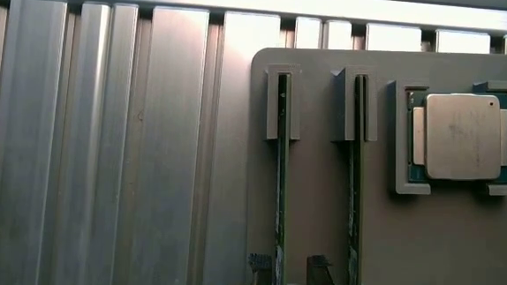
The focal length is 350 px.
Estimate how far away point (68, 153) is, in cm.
19.0
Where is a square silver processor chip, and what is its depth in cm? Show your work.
Location: (463, 134)
Edge pixels: (463, 94), (463, 180)
Apparent size = 180 - 94 = 86 px
True size: about 4.2 cm
Depth = focal length * true size / apparent size = 350 * 4.2 / 86 = 17.1 cm
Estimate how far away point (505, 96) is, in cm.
17.6
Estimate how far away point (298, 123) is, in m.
0.164
